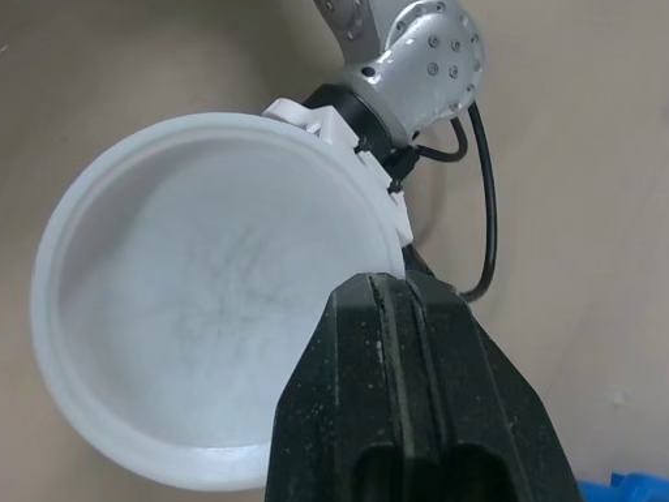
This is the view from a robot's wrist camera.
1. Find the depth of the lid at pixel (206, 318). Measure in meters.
~0.110 meters
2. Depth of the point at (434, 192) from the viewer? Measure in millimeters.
~315 millimeters
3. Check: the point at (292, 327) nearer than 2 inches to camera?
No
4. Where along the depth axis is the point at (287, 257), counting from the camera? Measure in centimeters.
~11.0 centimeters
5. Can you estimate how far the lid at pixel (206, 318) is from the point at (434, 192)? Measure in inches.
~9.1 inches
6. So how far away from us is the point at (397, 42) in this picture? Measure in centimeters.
~21.9 centimeters
